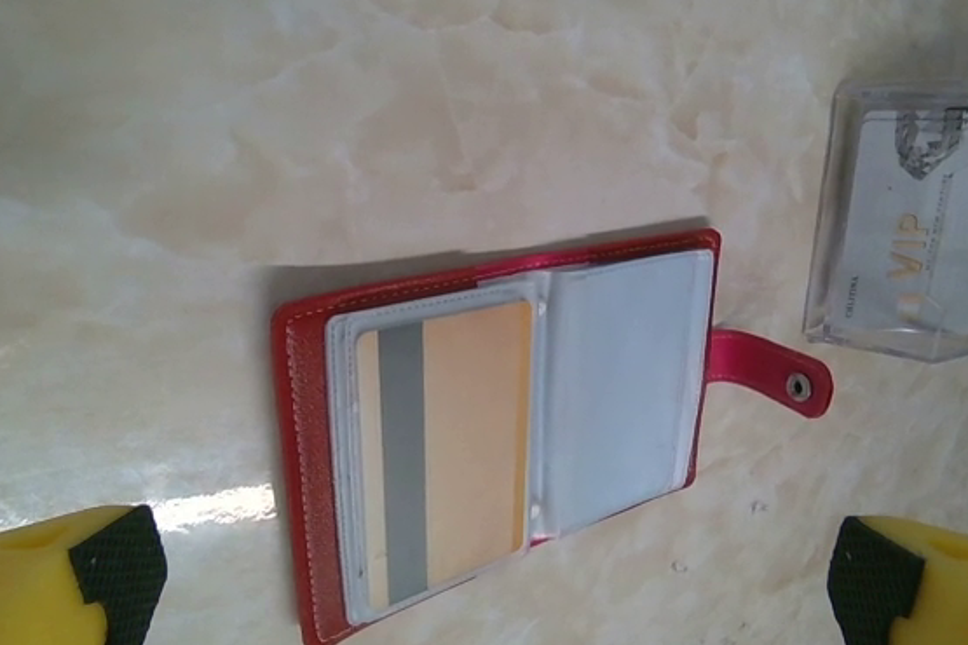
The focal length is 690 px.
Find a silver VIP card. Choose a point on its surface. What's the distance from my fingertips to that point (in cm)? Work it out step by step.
Where the fingertips would meet: pixel (496, 545), depth ≈ 9.4 cm
Silver VIP card: pixel (930, 220), depth ≈ 26.8 cm
Ahead = object depth - fingertip depth = 26.8 - 9.4 = 17.4 cm
Right of the fingertips ≈ 17.2 cm
Down from the fingertips ≈ -6.4 cm
Distance = √(ahead² + right² + down²) = √(17.4² + 17.2² + (-6.4)²) = 25.3 cm
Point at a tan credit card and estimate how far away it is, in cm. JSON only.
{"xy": [470, 447], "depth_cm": 20.0}
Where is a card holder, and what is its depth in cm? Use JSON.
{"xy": [304, 447], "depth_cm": 17.2}
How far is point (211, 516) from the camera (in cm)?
17.3
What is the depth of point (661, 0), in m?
0.206
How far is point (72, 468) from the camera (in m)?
0.152
